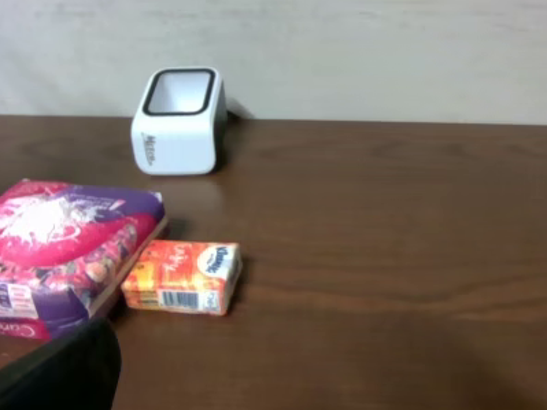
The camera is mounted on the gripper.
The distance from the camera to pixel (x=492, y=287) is 316 mm.
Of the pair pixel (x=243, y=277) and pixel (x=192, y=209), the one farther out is pixel (x=192, y=209).
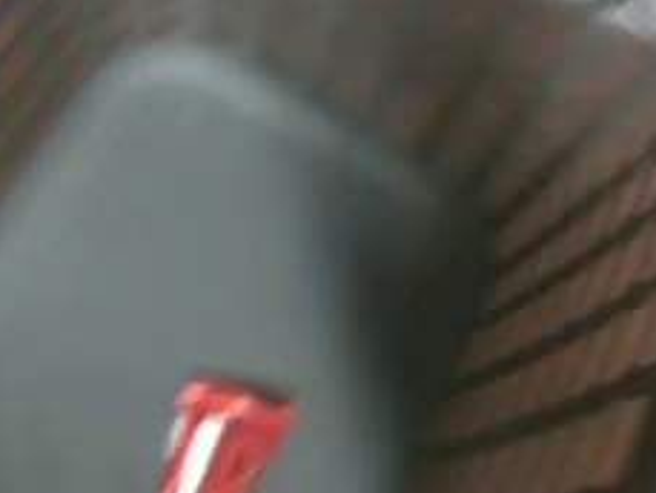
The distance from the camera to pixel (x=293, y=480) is 427 mm.
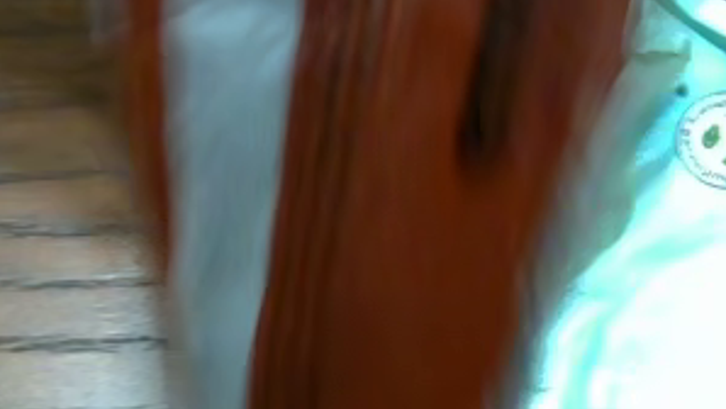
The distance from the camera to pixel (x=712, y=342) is 110 mm.
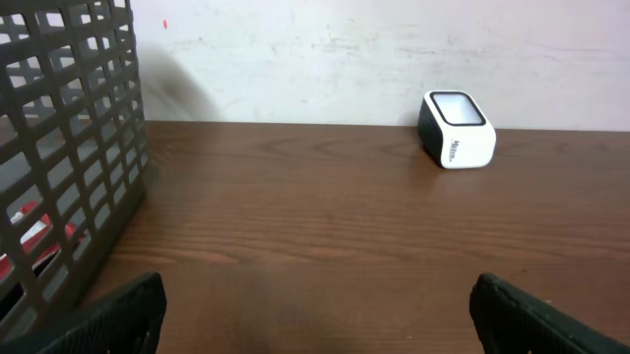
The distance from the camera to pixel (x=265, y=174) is 452 mm.
